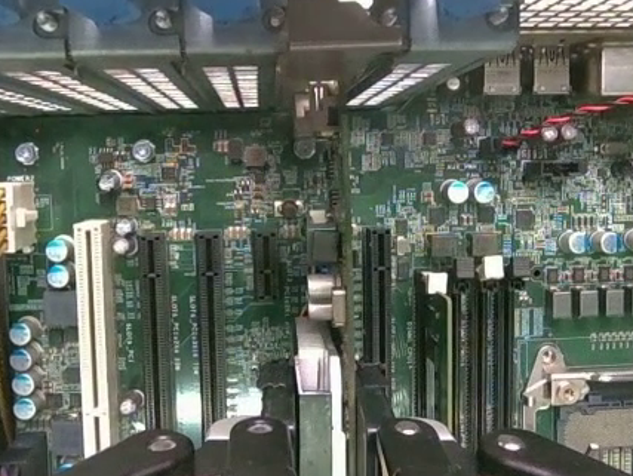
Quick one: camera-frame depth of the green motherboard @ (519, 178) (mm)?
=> 222
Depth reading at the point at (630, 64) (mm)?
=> 193
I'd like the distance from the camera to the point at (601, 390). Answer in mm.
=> 233
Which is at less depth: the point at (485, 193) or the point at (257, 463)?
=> point at (257, 463)
